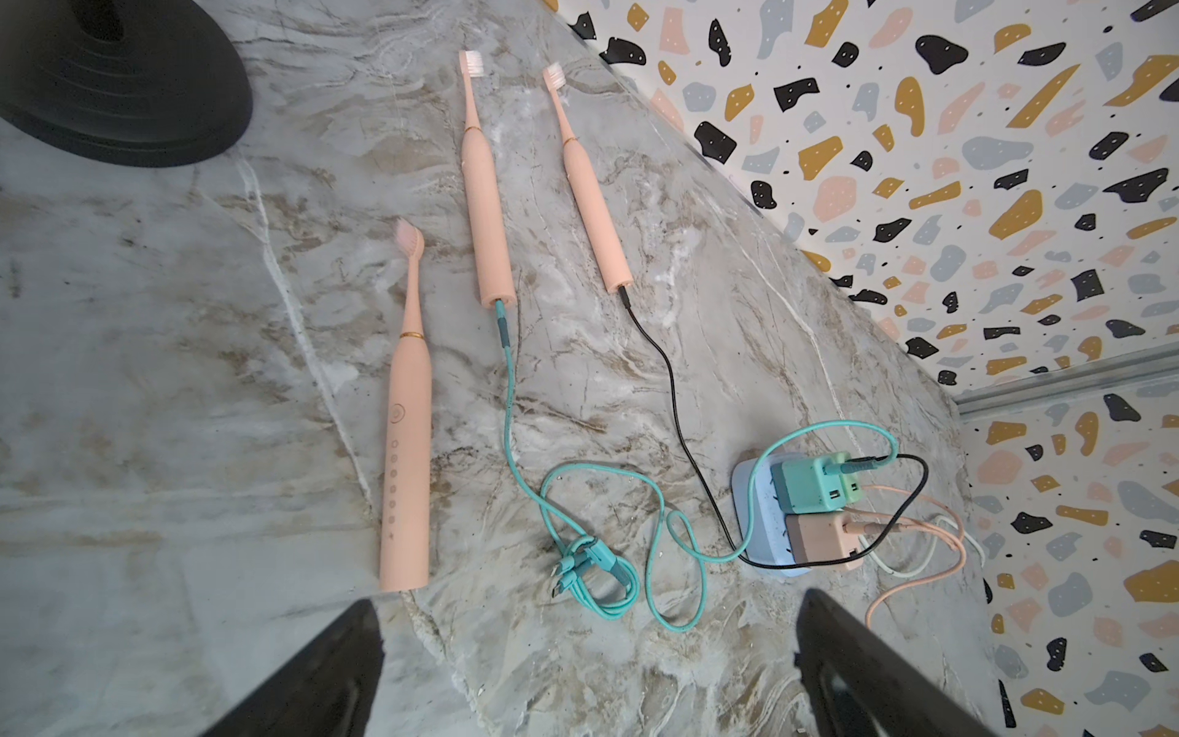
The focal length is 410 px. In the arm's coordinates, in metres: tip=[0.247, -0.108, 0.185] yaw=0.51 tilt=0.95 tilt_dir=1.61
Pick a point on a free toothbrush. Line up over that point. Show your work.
Free toothbrush: pixel (407, 431)
Where the gripper would land: (426, 576)
Offset right in the picture ≈ -0.020 m
Offset up in the picture ≈ 0.071 m
Picture right, in the arm's axes = (cos(yaw), sin(yaw)) = (cos(0.51), sin(0.51)) = (0.873, 0.488)
Picture up, in the arm's axes = (-sin(yaw), cos(yaw)) = (-0.488, 0.873)
Move = offset right × picture right + offset up × picture up = -0.020 × (0.873, 0.488) + 0.071 × (-0.488, 0.873) = (-0.052, 0.052) m
Target = tip + move = (0.247, -0.108) + (-0.052, 0.052) = (0.195, -0.056) m
Distance to move = √((-0.052)² + 0.052²) = 0.074 m
Lined up before the move (within 0.02 m)? 0.074 ≥ 0.02, so no
